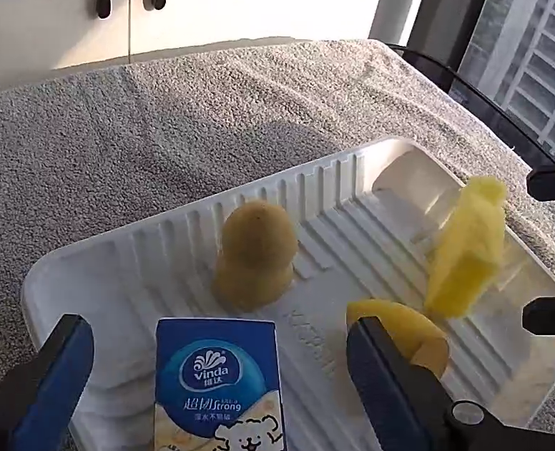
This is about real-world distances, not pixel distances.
distance point [220, 416] and point [455, 195]
Round it. around 22 cm
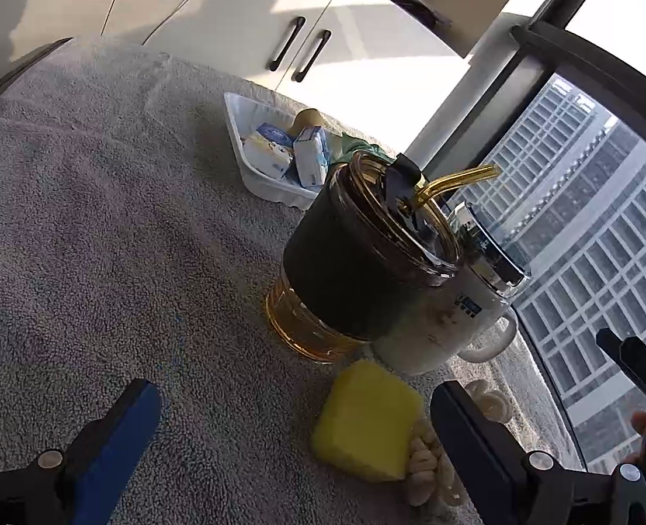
distance point [193, 82] and point [422, 161]
Round it. around 65 cm
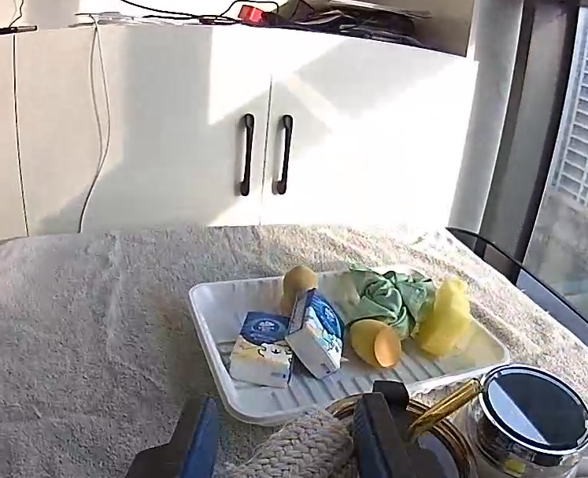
distance point [493, 192] and point [370, 77]
Round it. around 34 cm
